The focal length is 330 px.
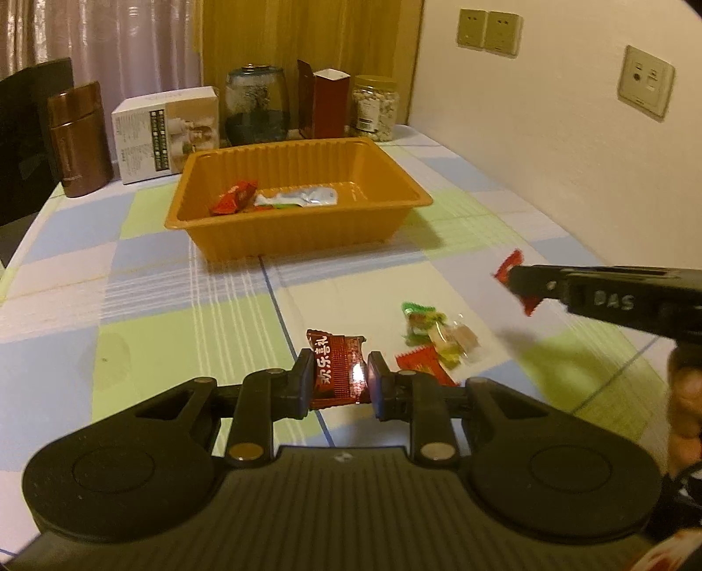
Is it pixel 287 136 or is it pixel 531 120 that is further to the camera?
pixel 287 136

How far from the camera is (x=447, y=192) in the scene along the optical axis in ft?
1.660

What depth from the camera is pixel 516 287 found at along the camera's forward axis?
19.3 cm

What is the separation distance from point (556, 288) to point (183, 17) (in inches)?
60.09

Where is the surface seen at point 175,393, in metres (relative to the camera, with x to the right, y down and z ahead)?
(-0.048, 0.033, 0.082)

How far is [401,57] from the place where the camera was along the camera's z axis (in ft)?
2.183

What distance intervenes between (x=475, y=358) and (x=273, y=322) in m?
0.179

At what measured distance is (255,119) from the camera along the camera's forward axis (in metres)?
0.527

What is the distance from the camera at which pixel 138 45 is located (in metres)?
0.913

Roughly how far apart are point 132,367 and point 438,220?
1.311 ft

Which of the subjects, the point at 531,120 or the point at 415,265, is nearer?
the point at 415,265

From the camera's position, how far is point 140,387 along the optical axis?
0.701 ft

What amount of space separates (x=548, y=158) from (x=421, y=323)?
1.374ft

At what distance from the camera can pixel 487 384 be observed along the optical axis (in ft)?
0.293

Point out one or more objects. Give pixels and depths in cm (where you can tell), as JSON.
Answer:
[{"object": "orange tray", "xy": [307, 229], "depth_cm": 32.9}, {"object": "dark red snack", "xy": [336, 371], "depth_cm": 14.5}, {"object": "silver packet", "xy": [299, 198]}, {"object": "checked table", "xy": [132, 286], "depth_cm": 29.5}, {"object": "red packet", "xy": [233, 198], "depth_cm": 39.1}]

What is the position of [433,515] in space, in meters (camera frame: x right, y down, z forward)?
(0.015, 0.039, 0.043)

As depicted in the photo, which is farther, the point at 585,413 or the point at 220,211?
the point at 220,211

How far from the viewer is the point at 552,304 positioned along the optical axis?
0.319 meters
